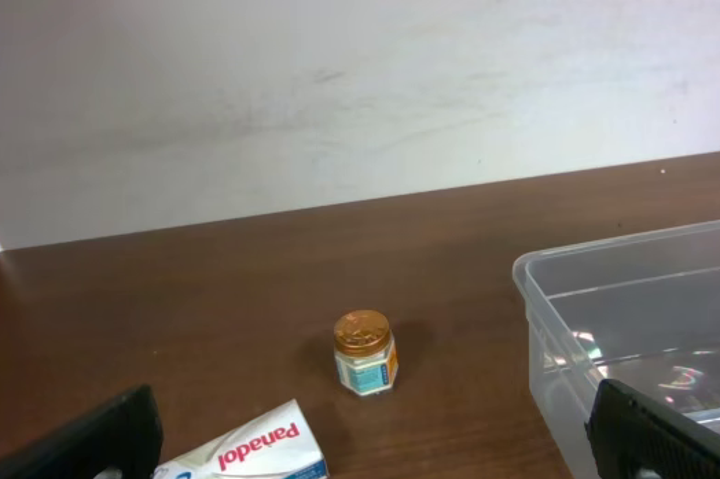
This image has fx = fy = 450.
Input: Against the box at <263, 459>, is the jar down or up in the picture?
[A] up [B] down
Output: [A]
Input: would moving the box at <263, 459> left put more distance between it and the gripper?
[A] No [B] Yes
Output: [B]
